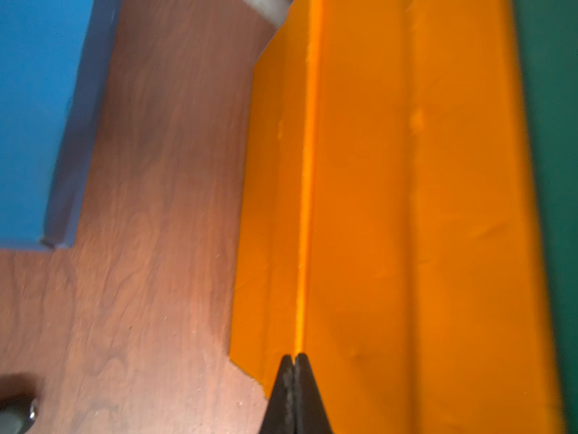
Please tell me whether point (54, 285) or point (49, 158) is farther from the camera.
point (54, 285)
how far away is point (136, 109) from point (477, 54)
about 258 mm
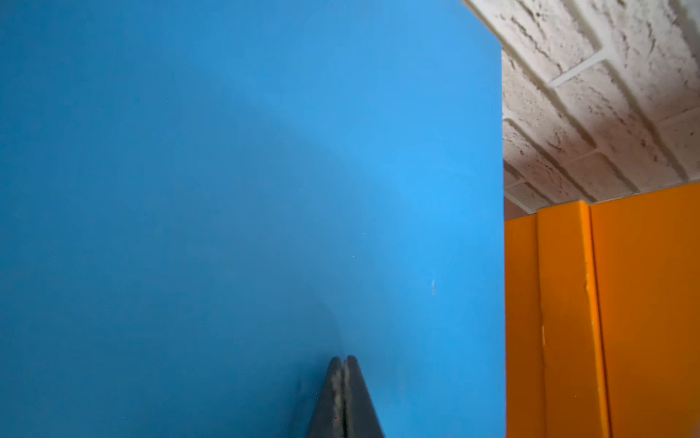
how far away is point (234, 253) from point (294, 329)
about 33 mm
